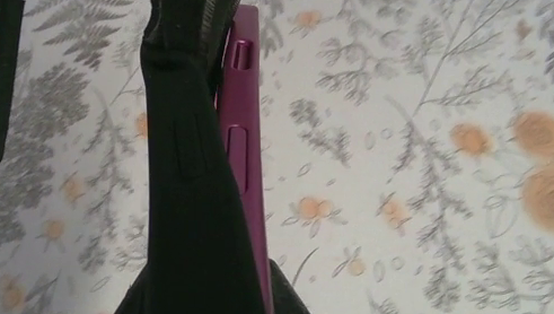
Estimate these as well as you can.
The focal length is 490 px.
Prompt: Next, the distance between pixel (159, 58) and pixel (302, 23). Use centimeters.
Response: 28cm

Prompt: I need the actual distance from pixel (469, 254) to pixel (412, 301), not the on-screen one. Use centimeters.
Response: 4cm

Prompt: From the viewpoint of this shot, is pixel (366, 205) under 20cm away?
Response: No

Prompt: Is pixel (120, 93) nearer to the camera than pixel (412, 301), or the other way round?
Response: Pixel (412, 301)

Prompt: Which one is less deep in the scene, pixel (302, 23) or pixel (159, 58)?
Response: Pixel (159, 58)

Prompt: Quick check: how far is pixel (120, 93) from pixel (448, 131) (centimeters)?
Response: 22cm

